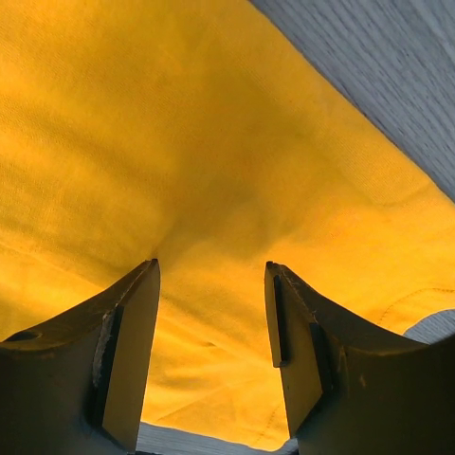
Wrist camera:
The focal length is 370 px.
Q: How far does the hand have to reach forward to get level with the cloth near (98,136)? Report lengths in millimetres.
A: 15mm
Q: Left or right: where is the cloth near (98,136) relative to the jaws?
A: left
